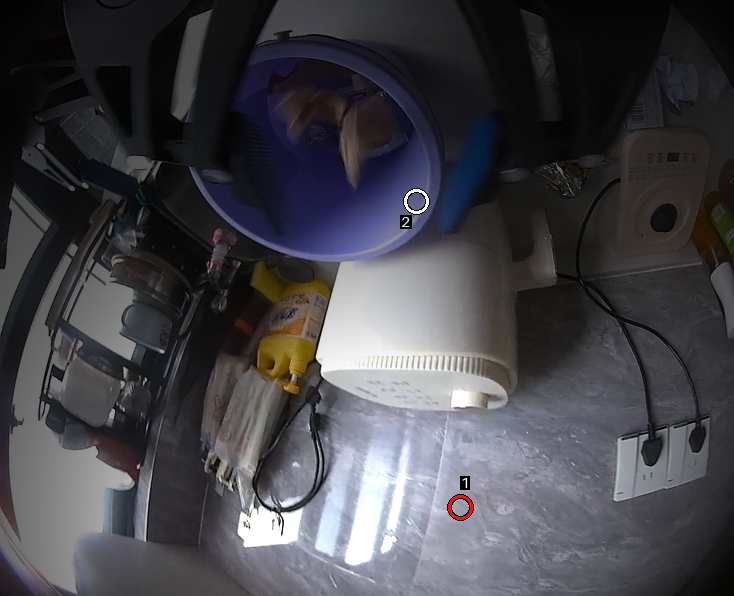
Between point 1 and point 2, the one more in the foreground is point 2.
